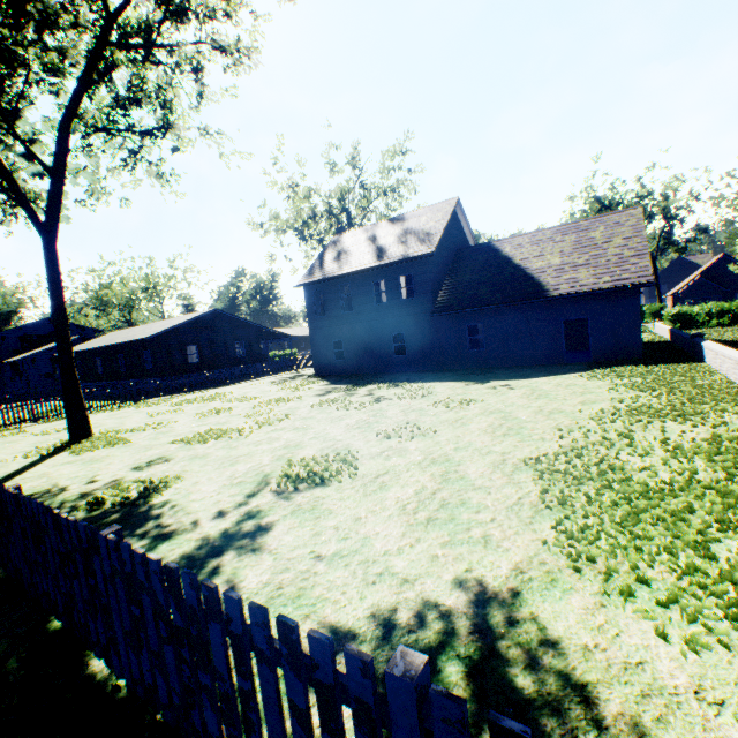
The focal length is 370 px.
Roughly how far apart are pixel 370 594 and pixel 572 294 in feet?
59.4

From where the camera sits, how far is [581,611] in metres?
3.10

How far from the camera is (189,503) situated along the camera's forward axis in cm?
639

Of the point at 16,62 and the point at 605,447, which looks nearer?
the point at 605,447

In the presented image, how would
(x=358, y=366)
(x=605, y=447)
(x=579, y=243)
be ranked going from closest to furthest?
(x=605, y=447), (x=579, y=243), (x=358, y=366)

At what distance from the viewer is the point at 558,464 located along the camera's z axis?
6.19 m

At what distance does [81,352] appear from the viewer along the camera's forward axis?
39688mm

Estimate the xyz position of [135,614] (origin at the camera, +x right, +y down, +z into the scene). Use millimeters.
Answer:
(-1612, 1691, 2547)

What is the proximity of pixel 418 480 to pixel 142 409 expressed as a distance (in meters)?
19.0

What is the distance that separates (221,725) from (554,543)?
3421 millimetres

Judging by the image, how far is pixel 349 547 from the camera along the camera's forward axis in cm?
447

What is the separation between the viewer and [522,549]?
4031mm

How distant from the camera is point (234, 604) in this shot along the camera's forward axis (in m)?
1.83

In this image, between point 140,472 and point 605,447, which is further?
point 140,472

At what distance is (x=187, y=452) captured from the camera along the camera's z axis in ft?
32.3

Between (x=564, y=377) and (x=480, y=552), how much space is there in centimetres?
1248

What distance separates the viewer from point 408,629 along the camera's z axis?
10.3 ft

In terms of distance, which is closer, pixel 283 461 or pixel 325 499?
pixel 325 499

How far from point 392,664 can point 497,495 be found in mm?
4455

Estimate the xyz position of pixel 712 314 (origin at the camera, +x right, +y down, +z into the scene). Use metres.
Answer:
(27.18, -4.34, 29.23)

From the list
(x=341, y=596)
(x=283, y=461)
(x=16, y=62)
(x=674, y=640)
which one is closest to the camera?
(x=674, y=640)

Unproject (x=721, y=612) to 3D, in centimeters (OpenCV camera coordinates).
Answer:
(275, 190, 288)

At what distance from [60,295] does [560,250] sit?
23.1 meters
